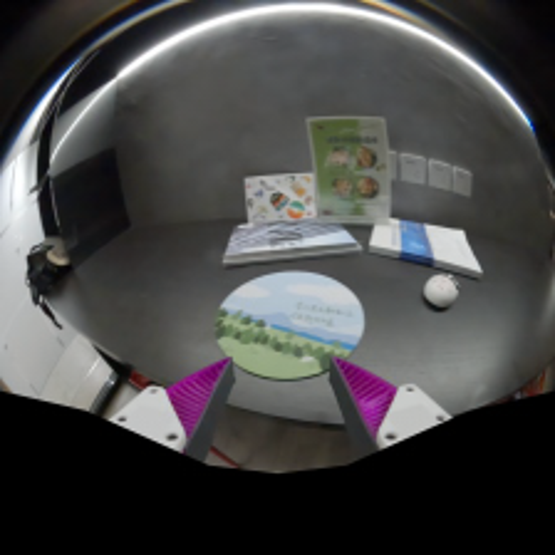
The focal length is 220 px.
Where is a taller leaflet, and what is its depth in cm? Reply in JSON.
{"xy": [350, 167], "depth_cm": 50.3}
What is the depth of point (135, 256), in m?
0.58
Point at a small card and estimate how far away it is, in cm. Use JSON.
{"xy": [278, 196], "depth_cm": 63.4}
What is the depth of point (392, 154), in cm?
50.1
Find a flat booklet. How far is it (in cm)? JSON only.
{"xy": [288, 241], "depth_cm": 50.9}
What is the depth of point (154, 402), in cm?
8.1
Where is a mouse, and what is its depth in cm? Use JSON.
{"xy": [442, 291], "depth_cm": 27.4}
